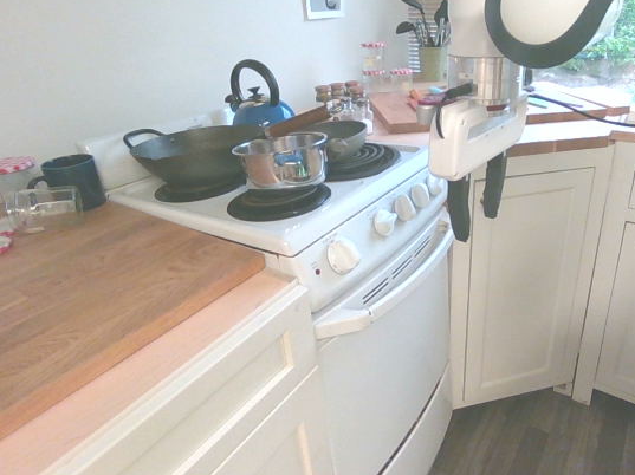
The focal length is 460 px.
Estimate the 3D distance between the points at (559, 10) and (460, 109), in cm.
14.6
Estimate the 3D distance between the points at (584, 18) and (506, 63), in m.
0.137
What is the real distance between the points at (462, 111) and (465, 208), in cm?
12.7
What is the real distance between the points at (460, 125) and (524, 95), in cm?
15.5
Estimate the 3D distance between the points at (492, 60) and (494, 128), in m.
0.090
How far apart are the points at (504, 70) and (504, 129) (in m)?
0.098
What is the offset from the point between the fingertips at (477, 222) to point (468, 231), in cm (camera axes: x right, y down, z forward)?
-2.0, 0.7, -4.3
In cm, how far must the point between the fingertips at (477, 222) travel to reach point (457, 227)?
5.1
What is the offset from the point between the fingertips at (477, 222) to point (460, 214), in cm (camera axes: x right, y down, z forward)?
-3.1, -1.4, -5.2
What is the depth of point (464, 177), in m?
0.537
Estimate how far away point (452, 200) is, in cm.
56.5
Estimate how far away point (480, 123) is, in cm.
53.3
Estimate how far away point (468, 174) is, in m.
0.545
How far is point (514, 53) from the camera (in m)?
0.416
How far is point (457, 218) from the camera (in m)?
0.575
